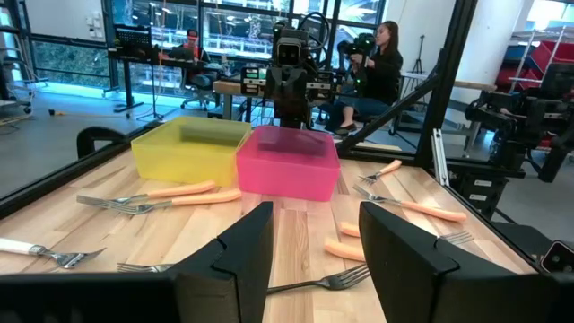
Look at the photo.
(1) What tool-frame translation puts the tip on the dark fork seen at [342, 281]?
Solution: The displacement from the fingertips to the dark fork seen at [342, 281] in the end-effector frame is 5.0 cm to the right, 18.7 cm down and 17.4 cm forward.
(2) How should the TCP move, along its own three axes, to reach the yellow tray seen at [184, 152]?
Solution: The TCP reaches the yellow tray seen at [184, 152] after a tool-frame translation of 19.6 cm to the left, 9.9 cm down and 38.5 cm forward.
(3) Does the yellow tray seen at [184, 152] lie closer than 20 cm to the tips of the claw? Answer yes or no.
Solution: No.
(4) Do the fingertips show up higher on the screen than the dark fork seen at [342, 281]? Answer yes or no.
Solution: Yes.
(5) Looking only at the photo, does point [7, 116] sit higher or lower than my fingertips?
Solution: In the photo, point [7, 116] appears higher than the fingertips.
